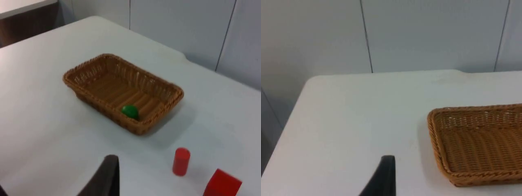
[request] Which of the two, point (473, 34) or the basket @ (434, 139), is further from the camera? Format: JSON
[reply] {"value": "point (473, 34)"}
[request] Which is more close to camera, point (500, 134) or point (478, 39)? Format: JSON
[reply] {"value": "point (500, 134)"}
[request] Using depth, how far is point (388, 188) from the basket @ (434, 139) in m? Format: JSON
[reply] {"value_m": 0.426}
